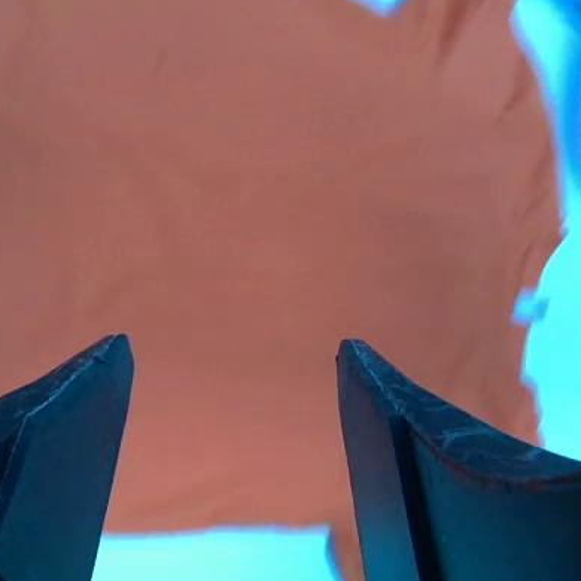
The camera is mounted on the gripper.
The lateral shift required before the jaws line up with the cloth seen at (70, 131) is 112 millimetres left.
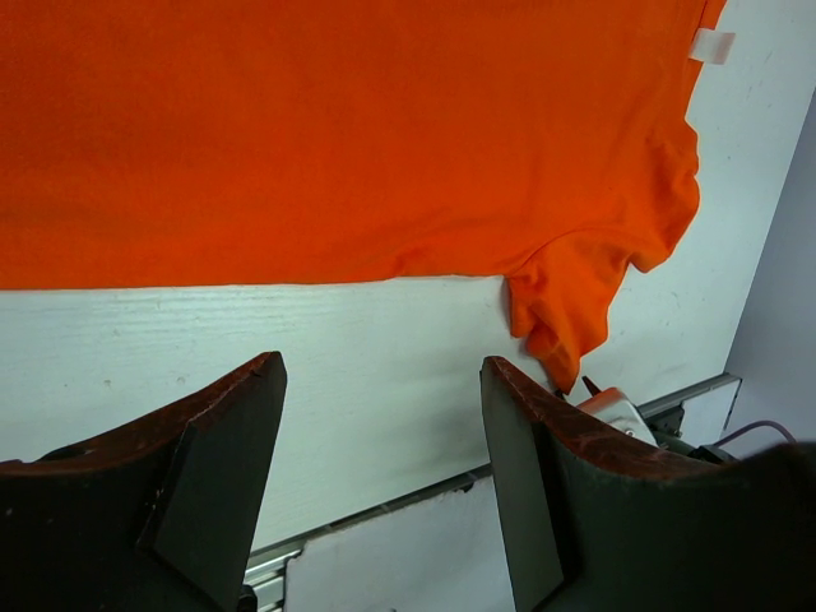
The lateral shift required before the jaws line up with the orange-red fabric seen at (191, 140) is 92 millimetres left.
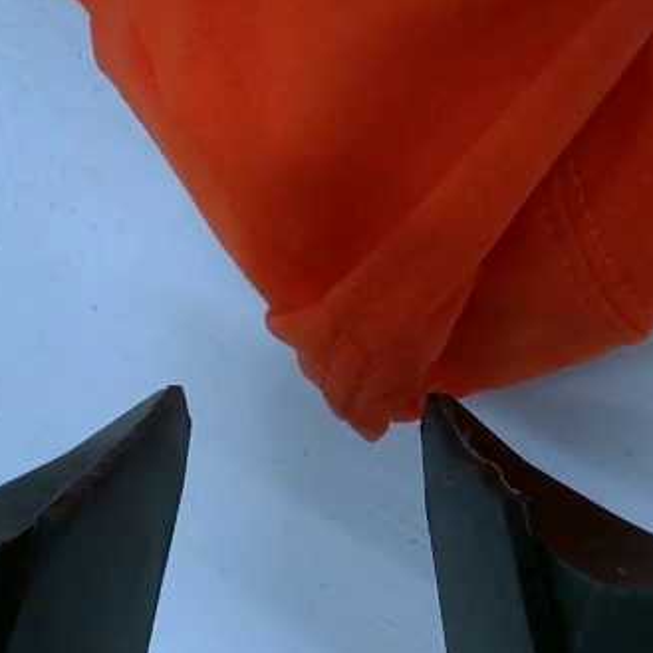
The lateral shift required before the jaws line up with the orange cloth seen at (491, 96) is 32 millimetres right.
